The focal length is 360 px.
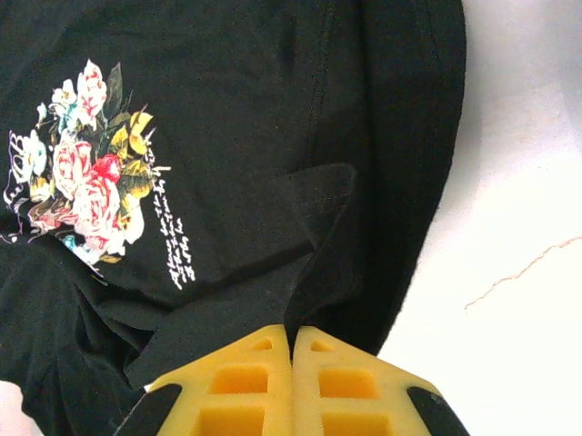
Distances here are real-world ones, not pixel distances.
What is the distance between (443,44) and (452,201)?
0.228ft

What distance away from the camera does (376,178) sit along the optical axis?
16.8 cm

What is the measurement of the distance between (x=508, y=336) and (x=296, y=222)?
11.5 centimetres

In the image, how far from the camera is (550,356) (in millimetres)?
149

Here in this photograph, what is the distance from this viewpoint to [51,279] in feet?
1.229

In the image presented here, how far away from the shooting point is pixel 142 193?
28.9 cm

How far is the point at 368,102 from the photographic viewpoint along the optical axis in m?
0.169

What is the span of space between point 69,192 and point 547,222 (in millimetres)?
387

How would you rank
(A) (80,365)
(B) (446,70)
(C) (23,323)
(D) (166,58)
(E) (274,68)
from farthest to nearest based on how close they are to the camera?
(C) (23,323), (A) (80,365), (D) (166,58), (E) (274,68), (B) (446,70)

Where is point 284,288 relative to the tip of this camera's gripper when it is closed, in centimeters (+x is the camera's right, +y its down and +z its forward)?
(-0.4, 0.6, 10.7)

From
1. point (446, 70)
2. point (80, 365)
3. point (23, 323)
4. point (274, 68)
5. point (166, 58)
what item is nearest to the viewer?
point (446, 70)

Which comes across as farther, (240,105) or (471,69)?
(240,105)

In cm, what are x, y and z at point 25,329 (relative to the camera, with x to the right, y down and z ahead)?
(-30.7, 12.9, 41.1)

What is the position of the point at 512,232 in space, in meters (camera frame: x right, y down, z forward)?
(0.097, 0.006, 0.155)

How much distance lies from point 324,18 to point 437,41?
0.056 m

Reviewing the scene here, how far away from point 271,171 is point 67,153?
10.23 inches

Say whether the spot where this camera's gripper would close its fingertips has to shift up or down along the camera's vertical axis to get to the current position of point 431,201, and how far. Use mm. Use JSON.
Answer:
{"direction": "up", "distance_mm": 41}

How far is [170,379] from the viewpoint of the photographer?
0.066 m

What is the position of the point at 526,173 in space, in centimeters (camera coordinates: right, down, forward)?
(10.1, -1.9, 15.1)

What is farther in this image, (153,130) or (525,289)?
(153,130)

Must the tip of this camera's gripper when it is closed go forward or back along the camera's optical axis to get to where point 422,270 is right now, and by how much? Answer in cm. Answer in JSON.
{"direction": "forward", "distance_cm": 8.2}

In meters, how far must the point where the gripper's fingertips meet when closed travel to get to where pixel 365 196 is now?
0.086

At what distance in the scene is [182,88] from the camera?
0.804ft

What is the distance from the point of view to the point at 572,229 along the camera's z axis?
0.143 m

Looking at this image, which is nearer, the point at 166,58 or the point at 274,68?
the point at 274,68

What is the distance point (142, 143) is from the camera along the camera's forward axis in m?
0.285

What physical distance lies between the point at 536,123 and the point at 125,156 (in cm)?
28.5
